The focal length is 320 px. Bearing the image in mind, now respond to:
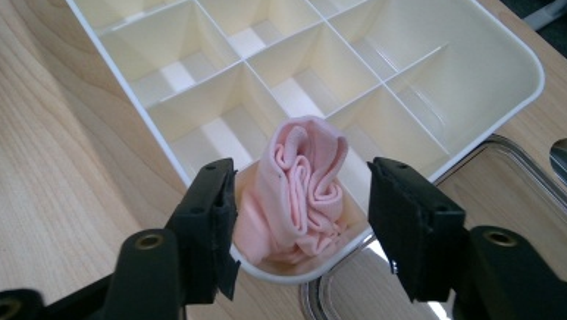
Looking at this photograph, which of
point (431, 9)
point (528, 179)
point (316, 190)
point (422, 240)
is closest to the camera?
point (422, 240)

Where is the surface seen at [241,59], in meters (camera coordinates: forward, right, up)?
(0.191, -0.025, 0.060)

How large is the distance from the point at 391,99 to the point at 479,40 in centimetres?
6.8

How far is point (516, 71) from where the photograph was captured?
7.51 inches

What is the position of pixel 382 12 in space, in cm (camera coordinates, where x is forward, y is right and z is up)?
(24.9, 7.7, 11.5)

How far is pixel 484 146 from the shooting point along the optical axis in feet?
0.805

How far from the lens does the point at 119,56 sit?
20.2 centimetres

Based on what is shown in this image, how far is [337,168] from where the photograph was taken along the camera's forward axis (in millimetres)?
160

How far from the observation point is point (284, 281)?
120mm

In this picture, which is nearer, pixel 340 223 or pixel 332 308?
pixel 340 223

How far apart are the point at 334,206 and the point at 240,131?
3.69 inches

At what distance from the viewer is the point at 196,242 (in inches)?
2.71

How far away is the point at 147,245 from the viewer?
2.52 inches

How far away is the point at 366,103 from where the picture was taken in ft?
0.708

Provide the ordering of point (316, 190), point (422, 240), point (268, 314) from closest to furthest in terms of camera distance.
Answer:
point (422, 240)
point (316, 190)
point (268, 314)

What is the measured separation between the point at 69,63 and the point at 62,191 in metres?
0.097

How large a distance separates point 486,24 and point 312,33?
10.6cm

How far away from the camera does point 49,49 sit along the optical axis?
0.752ft

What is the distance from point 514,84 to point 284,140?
14.6 cm

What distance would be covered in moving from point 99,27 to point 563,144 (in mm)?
382

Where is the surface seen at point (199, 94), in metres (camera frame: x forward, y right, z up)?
(0.189, -0.050, 0.039)

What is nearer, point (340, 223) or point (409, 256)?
point (409, 256)

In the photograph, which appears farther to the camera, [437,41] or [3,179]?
[437,41]
